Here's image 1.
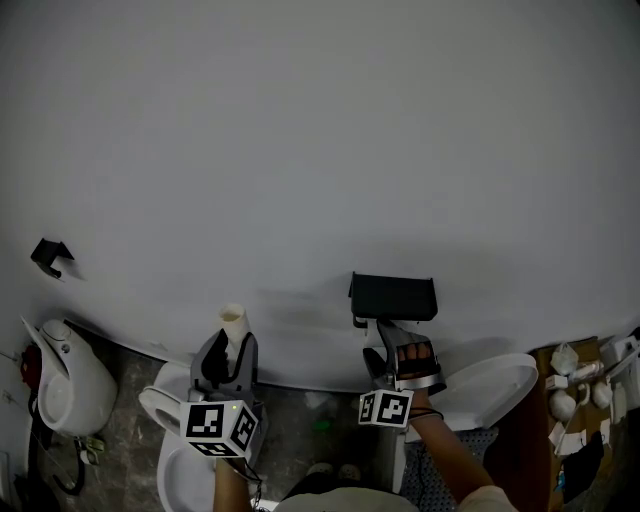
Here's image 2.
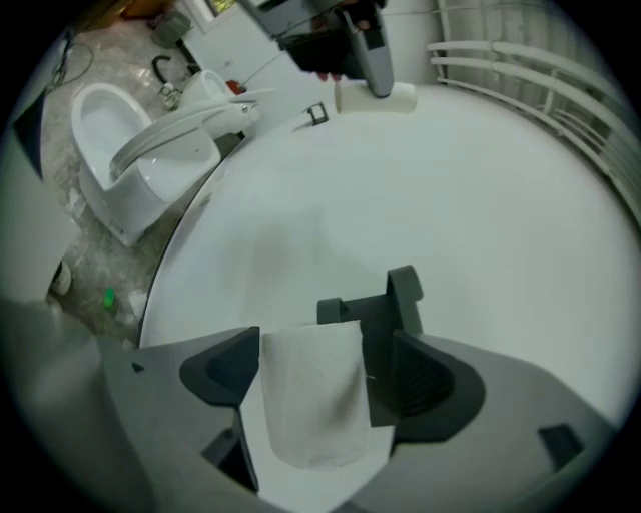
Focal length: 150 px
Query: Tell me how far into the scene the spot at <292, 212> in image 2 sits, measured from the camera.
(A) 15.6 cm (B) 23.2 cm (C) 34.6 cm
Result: C
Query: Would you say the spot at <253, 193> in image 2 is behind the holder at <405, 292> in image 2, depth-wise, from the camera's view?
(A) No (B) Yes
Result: B
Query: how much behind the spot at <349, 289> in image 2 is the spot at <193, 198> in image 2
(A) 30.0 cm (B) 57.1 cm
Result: B
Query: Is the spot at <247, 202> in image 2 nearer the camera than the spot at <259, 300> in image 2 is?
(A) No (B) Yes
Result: A
